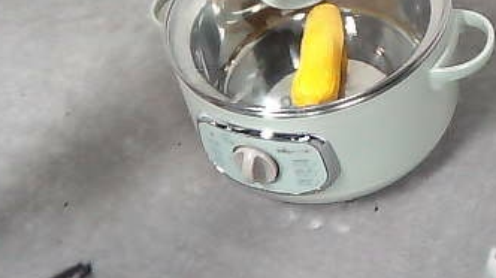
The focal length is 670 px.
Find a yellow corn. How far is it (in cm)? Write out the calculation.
Pixel: (321, 51)
Edge pixels: (300, 52), (346, 62)
Apparent size = sqrt((346 - 300)^2 + (62 - 52)^2) = 47 px
True size: about 4.4 cm
Distance from the camera = focal length * true size / apparent size = 670 * 4.4 / 47 = 62.7 cm
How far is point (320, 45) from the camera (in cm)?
60.2
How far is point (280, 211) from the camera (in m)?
0.602
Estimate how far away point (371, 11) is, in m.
0.621
